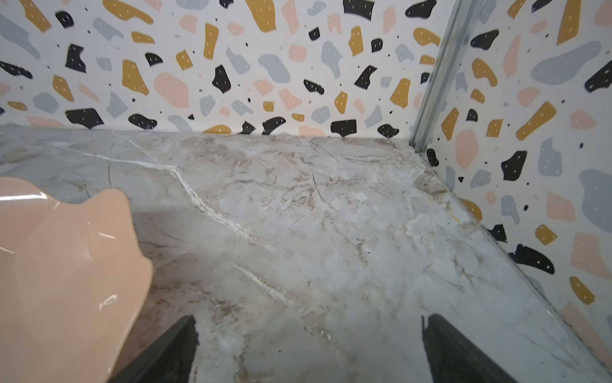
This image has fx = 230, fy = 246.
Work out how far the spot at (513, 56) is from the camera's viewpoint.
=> The depth is 0.325 meters.
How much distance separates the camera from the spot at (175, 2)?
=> Looks like 0.373 meters.
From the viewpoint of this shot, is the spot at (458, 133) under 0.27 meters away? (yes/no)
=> no
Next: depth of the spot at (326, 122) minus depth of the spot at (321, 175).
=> The spot at (326, 122) is 0.132 meters farther back.
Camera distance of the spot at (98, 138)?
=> It's 0.397 meters away.
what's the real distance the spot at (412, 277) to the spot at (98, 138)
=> Best guess: 0.505 meters.
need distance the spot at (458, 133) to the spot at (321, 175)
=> Around 0.271 meters.
